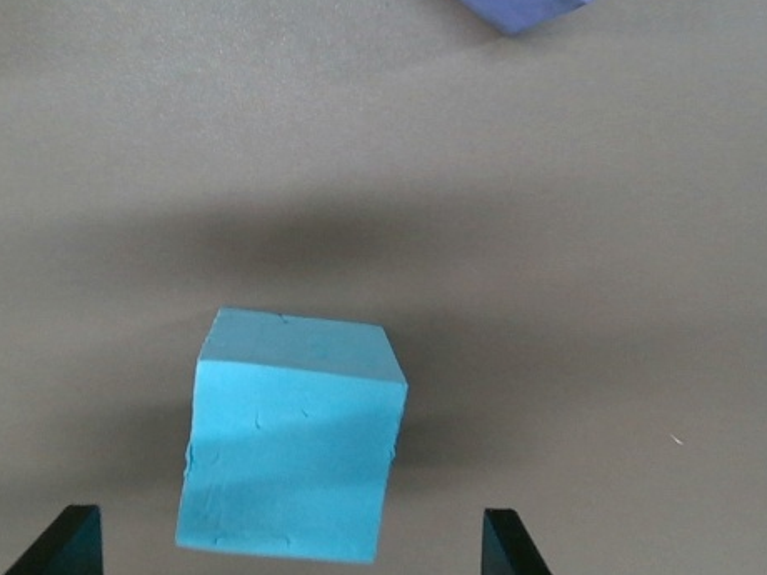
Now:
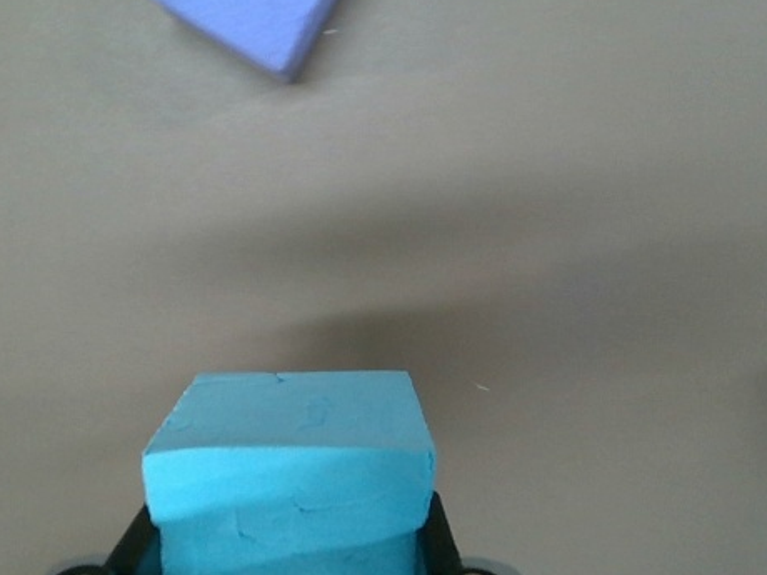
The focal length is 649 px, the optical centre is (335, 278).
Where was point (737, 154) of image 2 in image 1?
out of view
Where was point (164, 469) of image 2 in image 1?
moved
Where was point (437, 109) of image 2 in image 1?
[684, 91]
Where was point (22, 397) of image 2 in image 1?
[91, 423]
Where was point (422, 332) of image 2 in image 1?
[619, 372]
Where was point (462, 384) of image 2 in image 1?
[656, 439]
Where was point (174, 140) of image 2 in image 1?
[346, 97]
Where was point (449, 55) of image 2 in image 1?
[710, 24]
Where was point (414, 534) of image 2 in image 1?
on the gripper
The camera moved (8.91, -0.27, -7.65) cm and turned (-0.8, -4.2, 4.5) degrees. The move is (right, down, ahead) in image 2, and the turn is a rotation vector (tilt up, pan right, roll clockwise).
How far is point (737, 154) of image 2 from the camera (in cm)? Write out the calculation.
Same point in image 1: out of view, so can't triangulate
Depth ≈ 30.4 cm
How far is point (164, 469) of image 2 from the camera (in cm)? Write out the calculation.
Same point in image 1: it moved, so can't triangulate
Depth ≈ 13.2 cm
